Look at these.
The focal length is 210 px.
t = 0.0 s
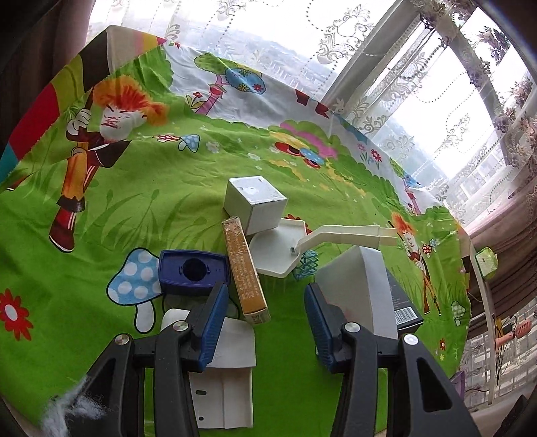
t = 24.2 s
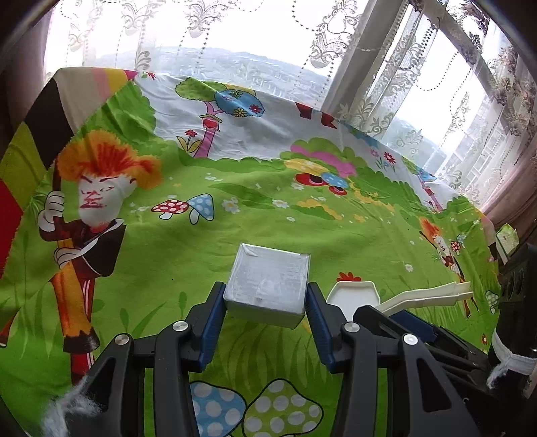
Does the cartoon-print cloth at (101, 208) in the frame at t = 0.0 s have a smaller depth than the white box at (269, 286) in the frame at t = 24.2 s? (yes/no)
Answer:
No.
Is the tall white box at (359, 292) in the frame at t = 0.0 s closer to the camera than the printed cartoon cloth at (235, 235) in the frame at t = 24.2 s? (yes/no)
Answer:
Yes.
